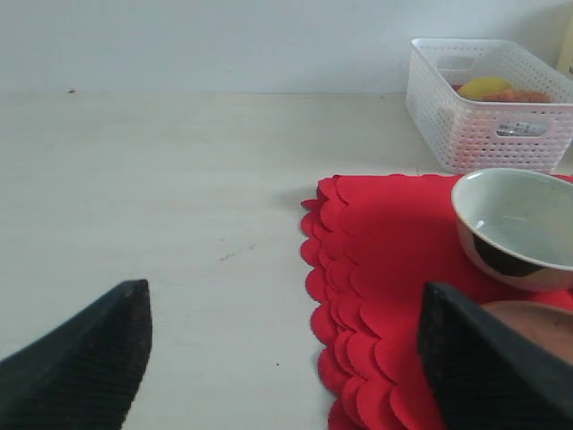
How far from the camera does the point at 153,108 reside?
58.3 cm

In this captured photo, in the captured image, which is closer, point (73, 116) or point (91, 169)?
point (91, 169)

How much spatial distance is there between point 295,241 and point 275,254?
0.93 inches

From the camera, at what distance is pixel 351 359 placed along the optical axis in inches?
10.84

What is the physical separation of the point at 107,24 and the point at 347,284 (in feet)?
1.52

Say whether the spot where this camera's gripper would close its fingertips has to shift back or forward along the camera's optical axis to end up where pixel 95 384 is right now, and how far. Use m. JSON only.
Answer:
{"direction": "back", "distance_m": 0.031}

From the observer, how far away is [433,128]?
50.0 cm

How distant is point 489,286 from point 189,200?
0.27 meters

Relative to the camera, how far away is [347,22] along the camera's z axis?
1.922 feet

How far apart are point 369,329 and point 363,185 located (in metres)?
0.17

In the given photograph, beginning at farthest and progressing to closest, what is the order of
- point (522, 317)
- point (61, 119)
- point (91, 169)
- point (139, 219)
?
point (61, 119)
point (91, 169)
point (139, 219)
point (522, 317)

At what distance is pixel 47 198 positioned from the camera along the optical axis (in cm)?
41.6

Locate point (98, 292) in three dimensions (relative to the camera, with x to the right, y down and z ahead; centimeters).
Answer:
(-13.6, 7.1, 32.5)

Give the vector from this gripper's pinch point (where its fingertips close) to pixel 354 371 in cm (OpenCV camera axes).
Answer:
(4.1, 7.5, 15.0)

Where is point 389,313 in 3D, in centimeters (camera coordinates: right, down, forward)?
(7.2, 8.1, 30.4)

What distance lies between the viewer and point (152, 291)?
32.6cm

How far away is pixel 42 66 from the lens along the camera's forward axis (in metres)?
0.60

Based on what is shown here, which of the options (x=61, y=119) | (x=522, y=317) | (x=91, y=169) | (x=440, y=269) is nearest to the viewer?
(x=522, y=317)

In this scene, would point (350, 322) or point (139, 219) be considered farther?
point (139, 219)

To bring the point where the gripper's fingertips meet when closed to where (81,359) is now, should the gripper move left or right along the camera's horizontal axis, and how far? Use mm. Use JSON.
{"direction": "left", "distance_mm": 39}

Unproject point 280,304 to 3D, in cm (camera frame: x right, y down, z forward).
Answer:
(-0.3, 7.9, 31.9)

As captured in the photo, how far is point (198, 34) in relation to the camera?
22.94 inches

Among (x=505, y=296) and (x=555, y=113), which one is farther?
(x=555, y=113)

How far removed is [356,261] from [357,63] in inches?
14.30

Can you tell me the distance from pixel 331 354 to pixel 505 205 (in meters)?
0.20

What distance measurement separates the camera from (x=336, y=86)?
25.08 inches

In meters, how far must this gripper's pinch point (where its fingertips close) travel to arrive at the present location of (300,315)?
0.20
